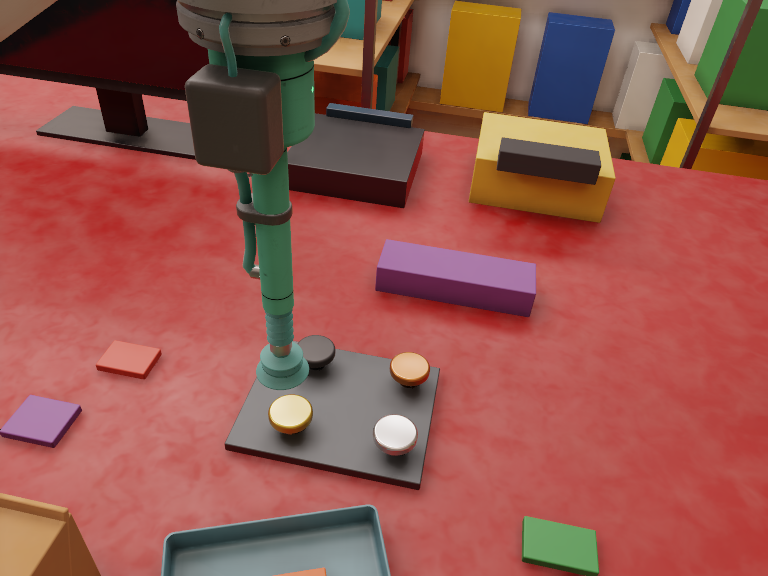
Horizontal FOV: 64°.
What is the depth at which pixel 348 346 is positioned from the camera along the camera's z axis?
89.8 cm

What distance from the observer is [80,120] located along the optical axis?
4.508ft

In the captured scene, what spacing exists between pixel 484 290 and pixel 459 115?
165.7 cm

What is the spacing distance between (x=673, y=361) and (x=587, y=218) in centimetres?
37.7

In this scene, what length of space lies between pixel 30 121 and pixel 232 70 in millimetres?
1395

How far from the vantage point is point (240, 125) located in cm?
23.5

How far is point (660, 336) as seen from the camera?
3.143 ft

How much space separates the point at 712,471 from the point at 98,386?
0.80m

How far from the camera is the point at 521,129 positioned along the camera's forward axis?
1277 mm

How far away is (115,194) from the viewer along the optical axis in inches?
46.12

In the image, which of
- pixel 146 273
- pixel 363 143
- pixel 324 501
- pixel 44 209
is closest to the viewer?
pixel 324 501

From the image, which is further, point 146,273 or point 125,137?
point 125,137

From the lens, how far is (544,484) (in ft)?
2.42

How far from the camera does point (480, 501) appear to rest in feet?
2.35

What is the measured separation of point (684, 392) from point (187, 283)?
0.76 m

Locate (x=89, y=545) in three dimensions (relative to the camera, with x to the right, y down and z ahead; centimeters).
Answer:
(-31.0, 27.1, 64.7)

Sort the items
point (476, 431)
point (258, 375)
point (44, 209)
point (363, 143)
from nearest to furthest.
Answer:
1. point (258, 375)
2. point (476, 431)
3. point (44, 209)
4. point (363, 143)

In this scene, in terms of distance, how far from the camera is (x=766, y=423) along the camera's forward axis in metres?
0.83

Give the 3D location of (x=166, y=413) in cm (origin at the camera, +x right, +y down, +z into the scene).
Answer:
(-27.8, 16.0, 78.4)

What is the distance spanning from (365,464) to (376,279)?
0.34 m

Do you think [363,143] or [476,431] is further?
[363,143]

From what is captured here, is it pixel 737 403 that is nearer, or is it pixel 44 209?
pixel 737 403

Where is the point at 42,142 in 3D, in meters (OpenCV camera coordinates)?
(-0.728, -0.310, 1.310)
